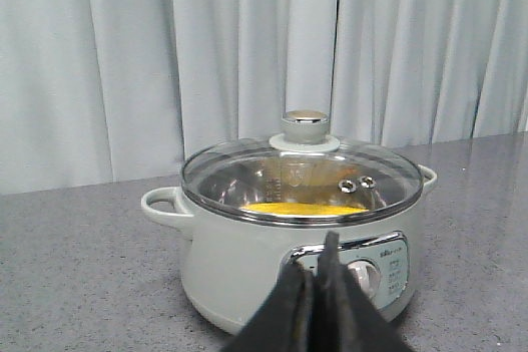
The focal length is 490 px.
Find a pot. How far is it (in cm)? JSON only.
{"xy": [247, 214], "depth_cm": 39.3}
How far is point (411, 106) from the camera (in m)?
1.037
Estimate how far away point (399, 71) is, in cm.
98.4
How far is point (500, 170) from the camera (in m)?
0.912
